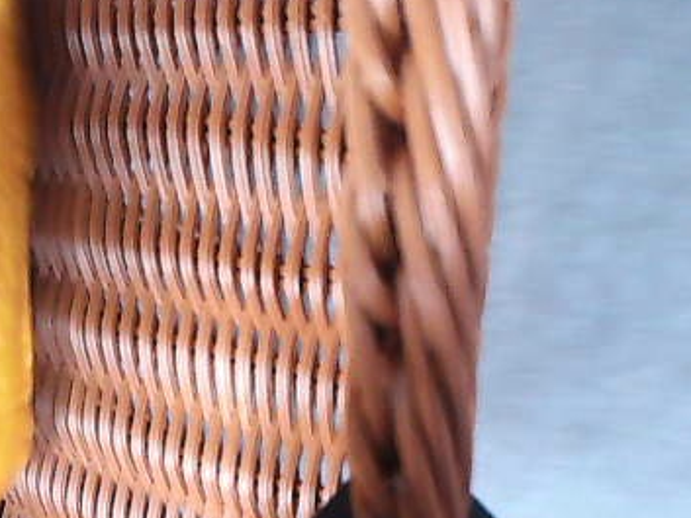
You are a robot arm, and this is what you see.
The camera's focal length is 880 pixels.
the spot at column 619, row 370 farther than the spot at column 138, row 108 by	0.073 meters
the spot at column 138, row 108 → the spot at column 14, row 497 length	0.113 meters
nearer to lens (the spot at column 470, row 83 / the spot at column 14, row 497)	The spot at column 470, row 83
straight-line distance the spot at column 92, row 290 to the spot at column 69, row 317	0.012 meters
depth diff the spot at column 92, row 290 - the spot at column 384, row 63	0.120 meters
the spot at column 69, row 317 observed depth	0.217 meters
